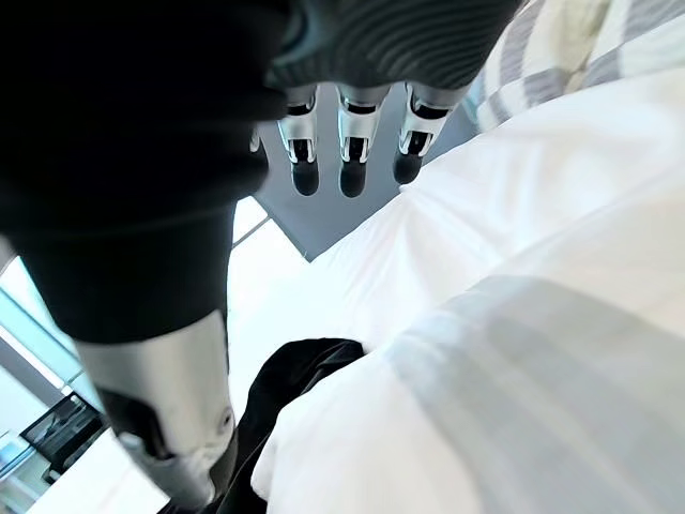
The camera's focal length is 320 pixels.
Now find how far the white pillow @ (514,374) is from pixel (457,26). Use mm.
I'd say 170 millimeters.

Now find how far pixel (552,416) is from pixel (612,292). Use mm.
I'd say 83 millimeters.

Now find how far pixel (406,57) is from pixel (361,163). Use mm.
I'd say 117 millimeters.

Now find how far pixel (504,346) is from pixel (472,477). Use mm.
I'd say 75 millimeters.

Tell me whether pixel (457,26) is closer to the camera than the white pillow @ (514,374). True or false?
true

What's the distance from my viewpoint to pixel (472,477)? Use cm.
Somewhere near 15.3 centimeters.

